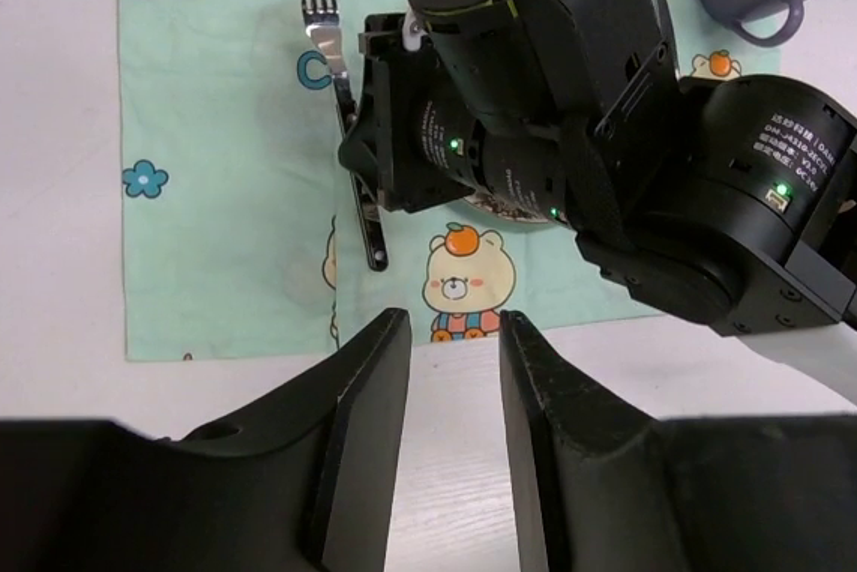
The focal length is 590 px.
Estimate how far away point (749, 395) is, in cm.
52.0
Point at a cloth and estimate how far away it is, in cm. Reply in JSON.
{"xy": [231, 131], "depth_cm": 38.6}
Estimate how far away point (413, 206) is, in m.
0.308
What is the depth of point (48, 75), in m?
0.353
